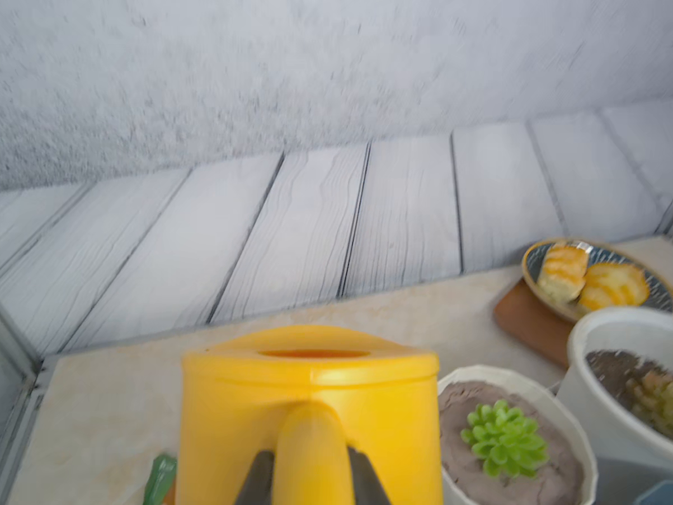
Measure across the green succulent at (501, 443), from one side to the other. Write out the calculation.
Real size ≈ 6.2 cm
Opposite edges: (481, 458), (536, 420)
Size in pixels = sqrt((536 - 481)^2 + (458 - 420)^2) = 67 px
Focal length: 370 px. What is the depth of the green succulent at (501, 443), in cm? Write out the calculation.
Distance = focal length * real size / size in pixels = 370 * 6.2 / 67 = 34.2 cm
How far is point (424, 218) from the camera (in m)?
0.605
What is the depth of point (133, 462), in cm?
45.3
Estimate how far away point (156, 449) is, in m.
0.462
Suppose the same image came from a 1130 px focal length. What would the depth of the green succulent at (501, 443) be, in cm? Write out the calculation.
Distance = focal length * real size / size in pixels = 1130 * 6.2 / 67 = 104.6 cm
